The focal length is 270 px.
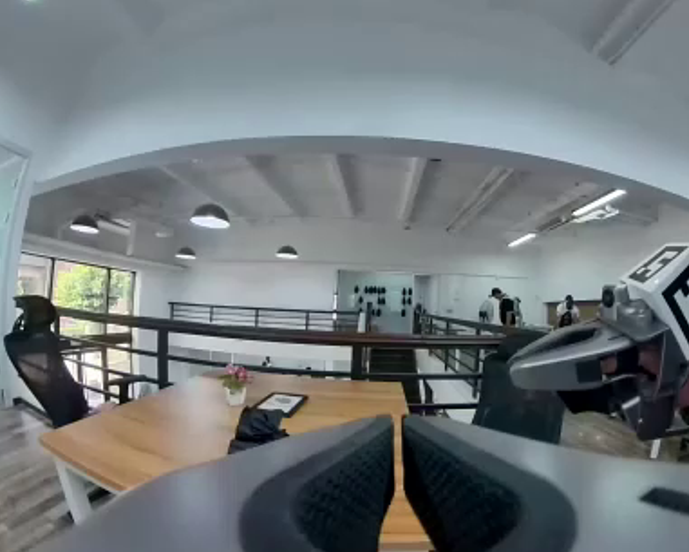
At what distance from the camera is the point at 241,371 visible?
95.1 centimetres

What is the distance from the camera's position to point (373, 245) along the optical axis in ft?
19.897

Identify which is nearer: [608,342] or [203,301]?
[608,342]

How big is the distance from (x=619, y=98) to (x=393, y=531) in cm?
308.8

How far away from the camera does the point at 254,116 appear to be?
5.399 ft

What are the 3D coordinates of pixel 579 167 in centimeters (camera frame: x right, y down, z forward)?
(156.5, -77.0, 137.3)

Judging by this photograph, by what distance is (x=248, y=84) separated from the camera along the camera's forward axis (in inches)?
66.68

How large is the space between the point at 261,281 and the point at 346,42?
18.727 feet

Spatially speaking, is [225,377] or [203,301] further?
[203,301]

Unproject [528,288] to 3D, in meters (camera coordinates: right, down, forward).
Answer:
(4.243, 0.279, 5.409)

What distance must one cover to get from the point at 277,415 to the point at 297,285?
5.959 metres

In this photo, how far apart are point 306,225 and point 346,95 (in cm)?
483.0

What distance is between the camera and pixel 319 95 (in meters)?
1.606

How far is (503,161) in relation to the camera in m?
1.565

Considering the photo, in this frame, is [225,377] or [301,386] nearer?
[225,377]

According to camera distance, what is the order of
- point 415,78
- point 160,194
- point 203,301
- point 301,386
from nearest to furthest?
point 301,386
point 415,78
point 160,194
point 203,301

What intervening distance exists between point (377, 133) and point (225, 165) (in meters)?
4.009

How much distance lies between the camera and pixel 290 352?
6644mm

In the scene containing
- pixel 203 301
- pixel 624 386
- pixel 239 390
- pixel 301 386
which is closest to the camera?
pixel 624 386

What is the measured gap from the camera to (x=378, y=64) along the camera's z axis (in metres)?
1.586

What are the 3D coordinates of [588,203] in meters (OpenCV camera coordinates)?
(3.788, -1.200, 3.200)

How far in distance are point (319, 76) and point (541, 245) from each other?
622.4 cm

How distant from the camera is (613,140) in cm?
132.8
